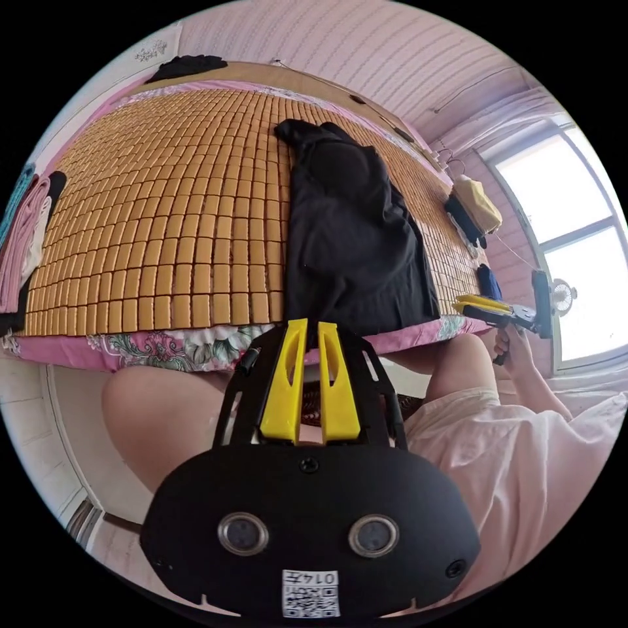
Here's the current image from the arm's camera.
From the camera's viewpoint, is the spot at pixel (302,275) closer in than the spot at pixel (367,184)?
yes
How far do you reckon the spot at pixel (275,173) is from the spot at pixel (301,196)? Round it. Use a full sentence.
As the crow flies, the spot at pixel (275,173) to the spot at pixel (301,196) is 7 cm.
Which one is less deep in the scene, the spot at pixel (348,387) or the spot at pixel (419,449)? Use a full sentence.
The nearer to the camera, of the spot at pixel (348,387) and the spot at pixel (419,449), is the spot at pixel (348,387).
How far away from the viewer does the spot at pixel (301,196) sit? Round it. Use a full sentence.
The picture puts the spot at pixel (301,196) at a depth of 24 cm.
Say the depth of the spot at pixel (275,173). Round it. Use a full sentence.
The distance from the camera to the spot at pixel (275,173) is 24 cm.
